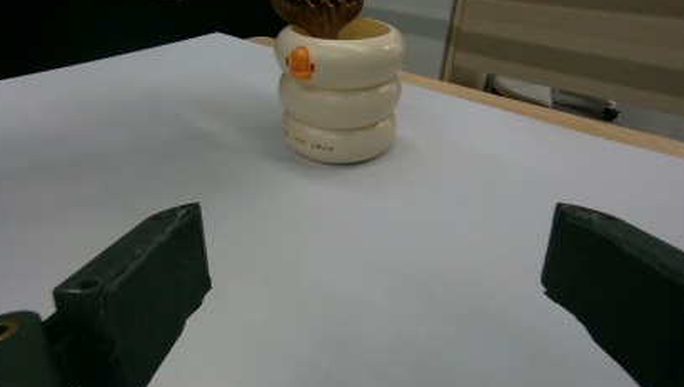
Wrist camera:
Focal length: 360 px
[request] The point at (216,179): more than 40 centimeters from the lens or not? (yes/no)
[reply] No
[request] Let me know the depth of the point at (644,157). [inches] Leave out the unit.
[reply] 12.9
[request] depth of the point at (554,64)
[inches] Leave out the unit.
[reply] 49.7
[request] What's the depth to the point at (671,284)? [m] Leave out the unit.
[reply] 0.066
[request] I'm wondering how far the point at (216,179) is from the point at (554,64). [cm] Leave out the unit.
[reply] 136.5
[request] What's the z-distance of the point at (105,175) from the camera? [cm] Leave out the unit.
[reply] 28.6
